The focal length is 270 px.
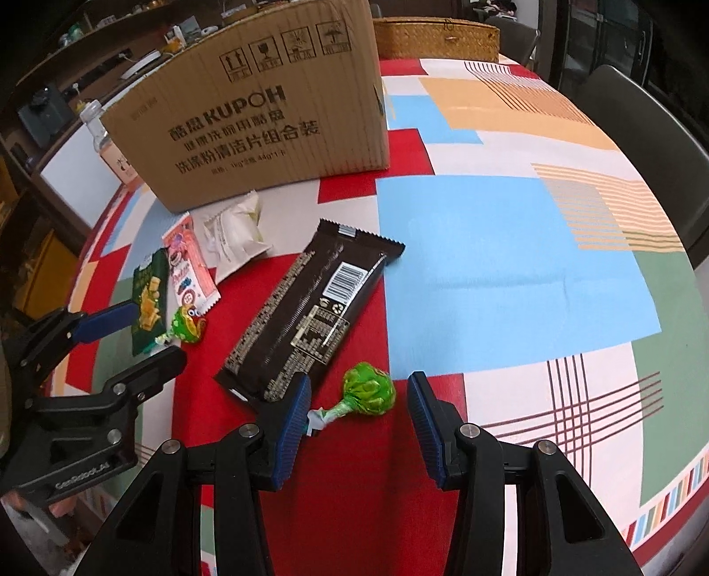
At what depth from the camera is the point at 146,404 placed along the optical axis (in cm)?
15.5

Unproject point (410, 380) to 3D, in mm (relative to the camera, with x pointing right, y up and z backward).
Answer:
(22, -32, -114)

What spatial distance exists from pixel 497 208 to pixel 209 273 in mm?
224

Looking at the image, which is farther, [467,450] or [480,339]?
[480,339]

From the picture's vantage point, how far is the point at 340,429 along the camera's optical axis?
0.133 meters

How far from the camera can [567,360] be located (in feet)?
0.409

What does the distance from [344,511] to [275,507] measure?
0.040 meters

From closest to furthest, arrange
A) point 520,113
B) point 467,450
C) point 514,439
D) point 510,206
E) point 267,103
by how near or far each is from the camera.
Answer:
point 467,450 < point 514,439 < point 267,103 < point 510,206 < point 520,113

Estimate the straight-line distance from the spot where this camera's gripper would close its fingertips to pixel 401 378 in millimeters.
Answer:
24

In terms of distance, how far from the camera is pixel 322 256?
163 mm

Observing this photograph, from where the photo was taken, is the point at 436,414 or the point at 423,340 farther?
the point at 423,340

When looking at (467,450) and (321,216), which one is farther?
(321,216)

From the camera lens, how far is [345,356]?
14.9cm

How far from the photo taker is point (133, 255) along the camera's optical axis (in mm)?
235

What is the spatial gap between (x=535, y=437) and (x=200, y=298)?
9.20 inches

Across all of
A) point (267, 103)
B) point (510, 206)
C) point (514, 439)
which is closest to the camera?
point (514, 439)

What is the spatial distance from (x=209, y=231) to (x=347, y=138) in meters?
0.136

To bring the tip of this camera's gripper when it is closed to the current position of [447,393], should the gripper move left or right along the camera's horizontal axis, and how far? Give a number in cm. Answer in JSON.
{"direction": "right", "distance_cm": 4.5}

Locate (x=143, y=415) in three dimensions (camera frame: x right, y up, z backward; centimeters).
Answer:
(-16.8, -8.6, -15.2)

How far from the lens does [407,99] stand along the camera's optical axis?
0.271 m

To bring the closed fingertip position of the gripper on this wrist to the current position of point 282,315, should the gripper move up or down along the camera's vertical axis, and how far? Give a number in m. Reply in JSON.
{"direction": "up", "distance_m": 0.031}

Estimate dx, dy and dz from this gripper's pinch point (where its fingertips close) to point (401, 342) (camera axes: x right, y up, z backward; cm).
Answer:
(2.2, 1.6, -1.8)

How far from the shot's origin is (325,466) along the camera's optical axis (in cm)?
12.5

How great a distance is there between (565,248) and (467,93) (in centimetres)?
27.6

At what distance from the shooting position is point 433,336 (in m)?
0.146

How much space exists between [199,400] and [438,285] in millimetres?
170

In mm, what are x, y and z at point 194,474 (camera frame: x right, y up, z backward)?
(-51, -53, -62)
